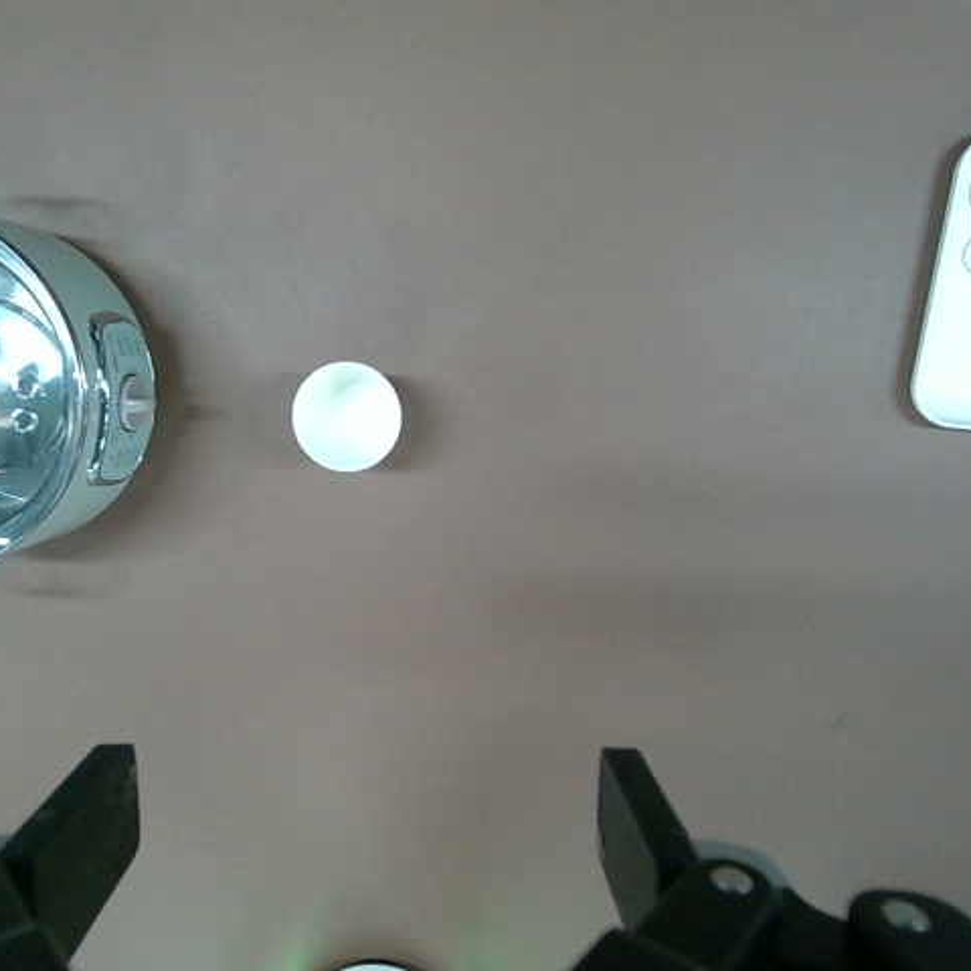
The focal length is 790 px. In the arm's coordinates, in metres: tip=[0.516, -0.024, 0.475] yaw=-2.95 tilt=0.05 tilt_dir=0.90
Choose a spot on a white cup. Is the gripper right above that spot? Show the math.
White cup: pixel (344, 403)
Spot straight below the gripper: (428, 498)
Error right in the picture ≈ -0.056 m
Error up in the picture ≈ 0.078 m
Picture right, in the arm's axes = (cos(yaw), sin(yaw)) = (cos(-2.95), sin(-2.95)) = (-0.982, -0.190)
Picture up, in the arm's axes = (-sin(yaw), cos(yaw)) = (0.190, -0.982)
Move = error right × picture right + error up × picture up = -0.056 × (-0.982, -0.190) + 0.078 × (0.190, -0.982) = (0.070, -0.066) m
Goal = tip + move = (0.516, -0.024) + (0.070, -0.066) = (0.586, -0.090) m
Distance to move = √(0.070² + (-0.066)²) = 0.096 m
Lined up (within 0.02 m)? 0.096 ≥ 0.02, so no
